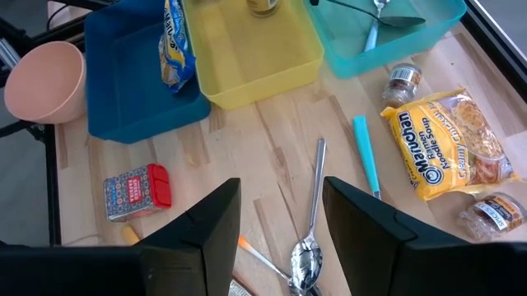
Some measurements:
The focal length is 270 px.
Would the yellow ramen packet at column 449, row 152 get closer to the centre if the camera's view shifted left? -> no
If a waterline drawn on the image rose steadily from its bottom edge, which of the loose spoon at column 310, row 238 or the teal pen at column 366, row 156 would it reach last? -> the teal pen
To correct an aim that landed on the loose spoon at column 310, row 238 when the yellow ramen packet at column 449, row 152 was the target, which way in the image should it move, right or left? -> right
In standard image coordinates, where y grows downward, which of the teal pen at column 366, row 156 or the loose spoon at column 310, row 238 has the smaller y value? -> the teal pen
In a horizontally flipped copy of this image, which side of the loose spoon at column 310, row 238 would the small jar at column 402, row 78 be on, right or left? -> left
